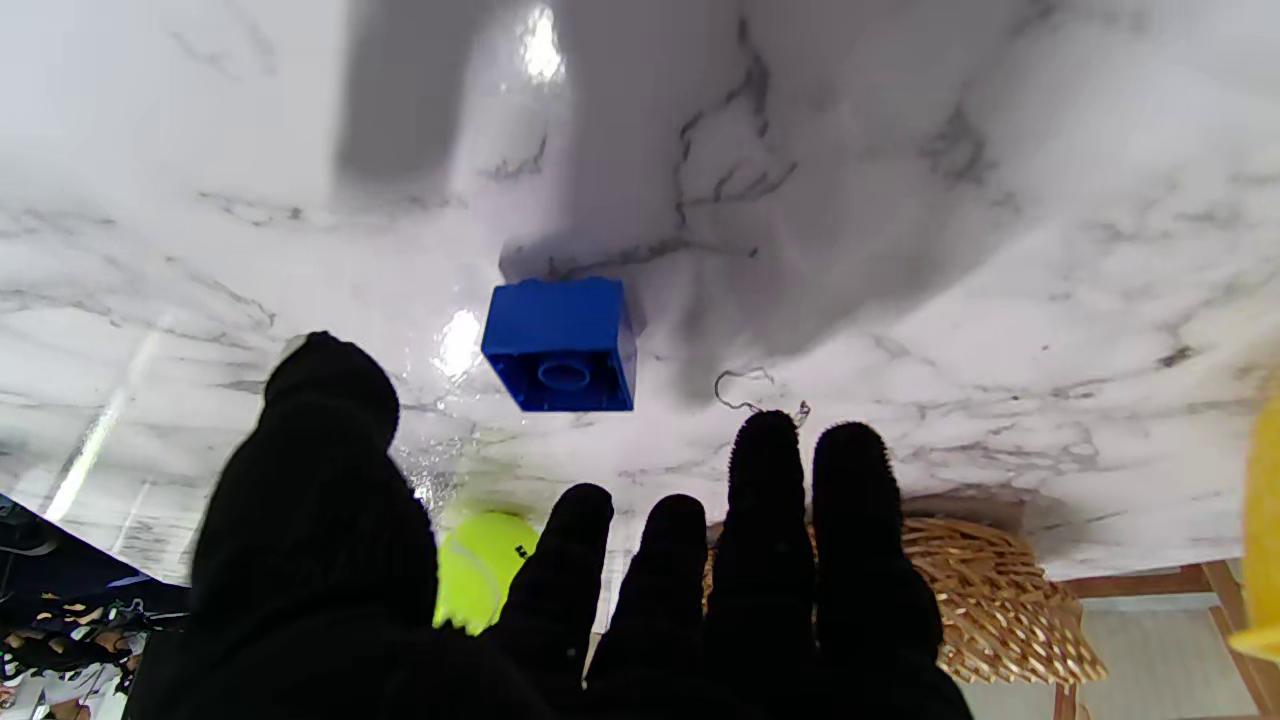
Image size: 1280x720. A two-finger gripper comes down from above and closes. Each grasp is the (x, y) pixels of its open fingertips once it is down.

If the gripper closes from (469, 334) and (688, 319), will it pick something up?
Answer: Yes

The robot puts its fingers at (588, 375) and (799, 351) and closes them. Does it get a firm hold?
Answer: No

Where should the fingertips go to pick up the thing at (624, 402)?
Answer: [[473, 327], [677, 316]]

